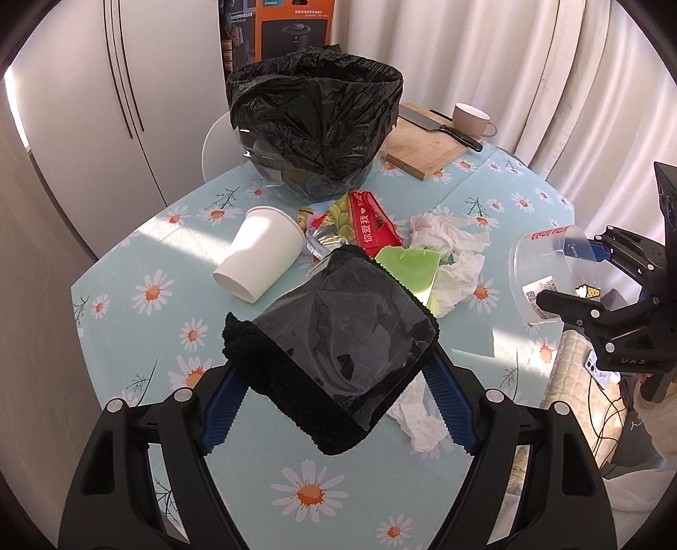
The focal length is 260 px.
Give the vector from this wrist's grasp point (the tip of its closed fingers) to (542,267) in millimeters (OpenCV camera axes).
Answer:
(145, -40, 12)

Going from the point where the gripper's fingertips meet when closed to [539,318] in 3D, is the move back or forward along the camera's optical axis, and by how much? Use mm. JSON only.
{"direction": "forward", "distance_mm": 25}

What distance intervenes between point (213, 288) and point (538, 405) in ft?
1.383

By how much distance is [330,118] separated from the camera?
0.235 metres

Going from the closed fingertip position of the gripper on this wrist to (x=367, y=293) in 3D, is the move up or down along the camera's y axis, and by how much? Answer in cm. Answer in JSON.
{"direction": "up", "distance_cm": 2.8}

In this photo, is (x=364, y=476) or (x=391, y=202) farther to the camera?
(x=391, y=202)

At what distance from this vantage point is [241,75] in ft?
0.932

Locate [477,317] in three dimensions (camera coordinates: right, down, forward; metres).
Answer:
(0.171, 0.052, 0.285)

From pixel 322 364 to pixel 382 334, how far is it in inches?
0.96

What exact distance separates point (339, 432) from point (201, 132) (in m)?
1.451

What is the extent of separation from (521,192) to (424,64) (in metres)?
0.749

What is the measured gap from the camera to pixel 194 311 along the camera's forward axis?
0.869 ft

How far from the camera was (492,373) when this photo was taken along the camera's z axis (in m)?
0.245

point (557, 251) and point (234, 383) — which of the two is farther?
point (557, 251)

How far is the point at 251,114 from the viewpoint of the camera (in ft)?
0.737

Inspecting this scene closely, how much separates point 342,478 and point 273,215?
271 millimetres

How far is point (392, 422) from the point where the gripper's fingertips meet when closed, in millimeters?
145

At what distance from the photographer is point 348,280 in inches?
3.90

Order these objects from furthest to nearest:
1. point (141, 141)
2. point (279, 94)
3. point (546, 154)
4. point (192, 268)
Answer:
point (141, 141) → point (546, 154) → point (192, 268) → point (279, 94)

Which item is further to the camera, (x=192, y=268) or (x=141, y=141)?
(x=141, y=141)

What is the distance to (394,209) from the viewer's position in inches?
14.90

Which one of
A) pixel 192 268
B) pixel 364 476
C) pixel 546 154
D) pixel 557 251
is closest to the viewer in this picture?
pixel 557 251

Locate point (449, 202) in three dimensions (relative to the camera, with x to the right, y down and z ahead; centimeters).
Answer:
(19.0, -12.3, 40.2)

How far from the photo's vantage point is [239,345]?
0.277 feet

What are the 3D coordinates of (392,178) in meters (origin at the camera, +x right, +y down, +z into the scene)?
(0.095, -0.168, 0.425)

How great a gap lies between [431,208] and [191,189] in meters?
1.353

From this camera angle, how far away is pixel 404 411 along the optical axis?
0.704ft
